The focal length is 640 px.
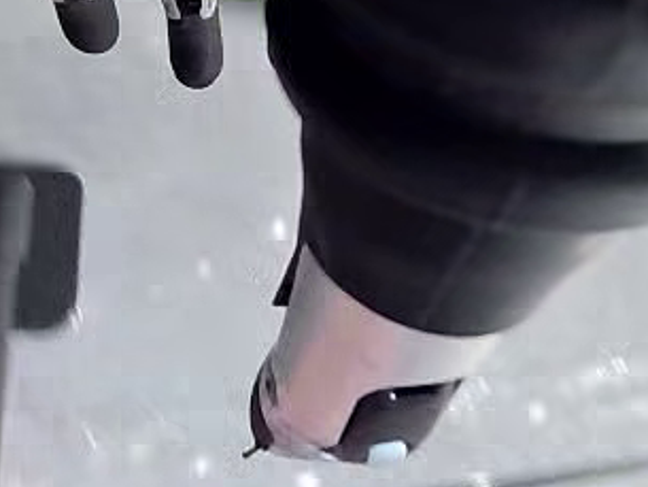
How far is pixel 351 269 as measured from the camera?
0.261 ft

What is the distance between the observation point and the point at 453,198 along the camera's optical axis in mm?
64

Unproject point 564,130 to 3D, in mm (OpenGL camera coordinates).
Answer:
(22, 11, -61)

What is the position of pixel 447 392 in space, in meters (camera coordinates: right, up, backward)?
(0.018, -0.022, -0.100)

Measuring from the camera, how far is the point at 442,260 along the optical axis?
2.85 inches

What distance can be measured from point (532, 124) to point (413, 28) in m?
0.015

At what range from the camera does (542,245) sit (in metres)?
0.069

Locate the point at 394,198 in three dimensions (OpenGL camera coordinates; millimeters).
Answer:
(7, 5, -67)

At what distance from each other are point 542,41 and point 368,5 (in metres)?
0.015

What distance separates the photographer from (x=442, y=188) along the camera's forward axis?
64mm

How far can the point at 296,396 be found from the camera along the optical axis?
0.104 metres

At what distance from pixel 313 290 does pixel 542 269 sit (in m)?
0.030

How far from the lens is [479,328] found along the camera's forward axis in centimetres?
8.3

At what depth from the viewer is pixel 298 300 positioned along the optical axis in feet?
0.310

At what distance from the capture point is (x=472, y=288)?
7.6 centimetres
